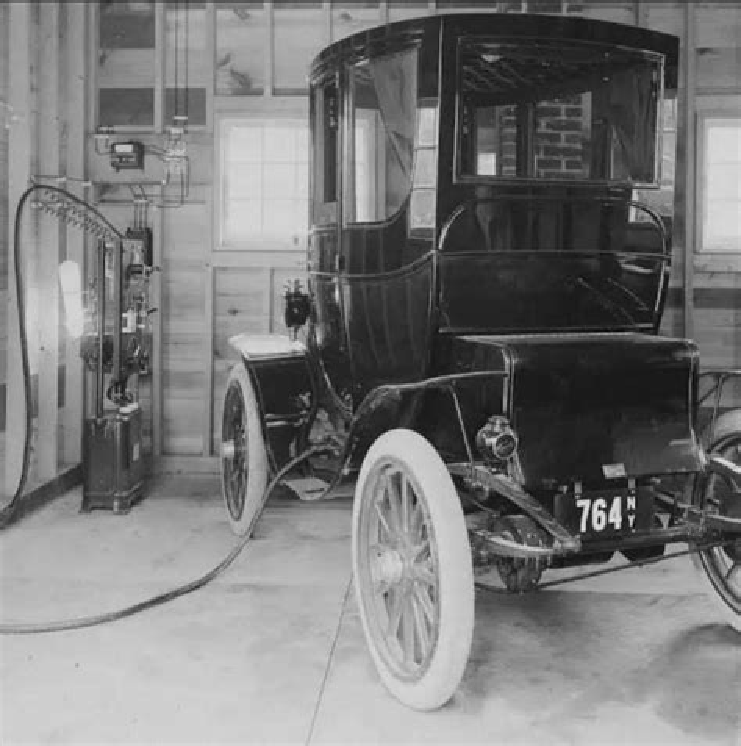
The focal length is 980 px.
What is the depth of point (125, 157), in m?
5.62
